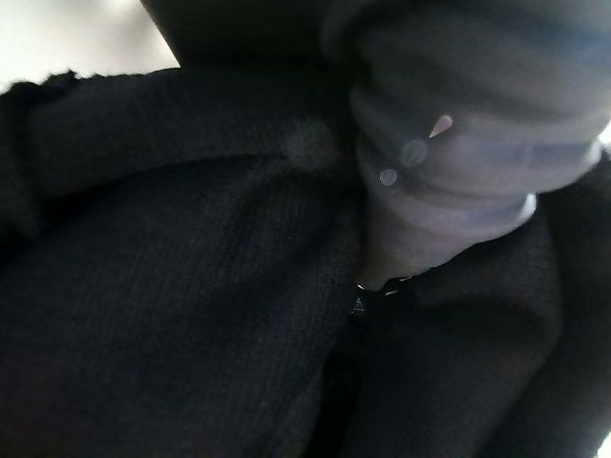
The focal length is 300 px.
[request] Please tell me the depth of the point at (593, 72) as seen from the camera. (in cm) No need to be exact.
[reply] around 4 centimeters
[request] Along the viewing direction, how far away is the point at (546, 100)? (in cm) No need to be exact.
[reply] around 4 centimeters
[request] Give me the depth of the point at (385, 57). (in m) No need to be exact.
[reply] around 0.05 meters
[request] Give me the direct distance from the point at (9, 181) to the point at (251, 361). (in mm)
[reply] around 57 millimeters
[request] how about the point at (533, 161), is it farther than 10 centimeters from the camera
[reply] no
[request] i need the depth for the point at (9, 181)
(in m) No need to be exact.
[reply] around 0.06 meters
